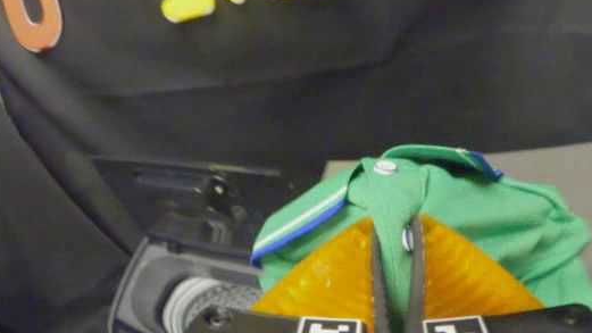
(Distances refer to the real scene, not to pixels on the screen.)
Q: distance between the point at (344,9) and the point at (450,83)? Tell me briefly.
Around 25.3 cm.
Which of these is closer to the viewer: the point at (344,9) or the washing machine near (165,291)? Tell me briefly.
The point at (344,9), by the look of it.
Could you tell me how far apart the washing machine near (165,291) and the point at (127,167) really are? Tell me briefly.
30.7 cm
